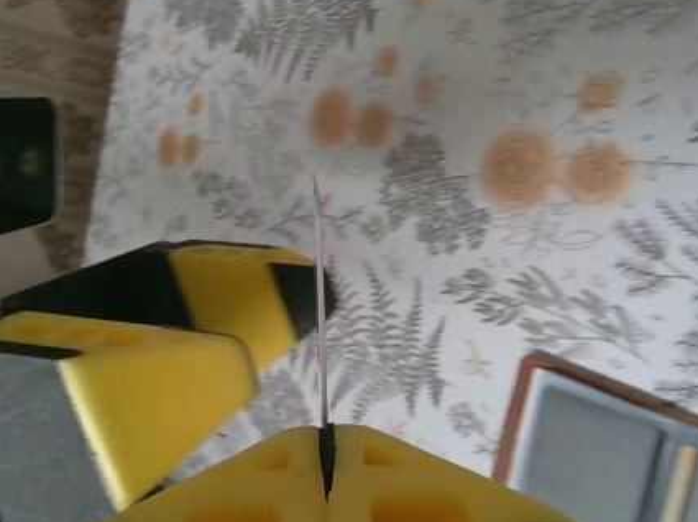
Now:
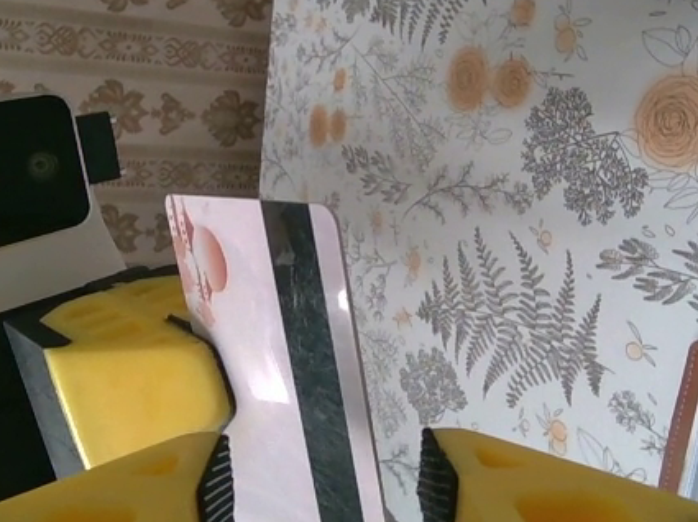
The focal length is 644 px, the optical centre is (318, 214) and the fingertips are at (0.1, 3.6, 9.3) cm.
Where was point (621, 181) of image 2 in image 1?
[467, 218]
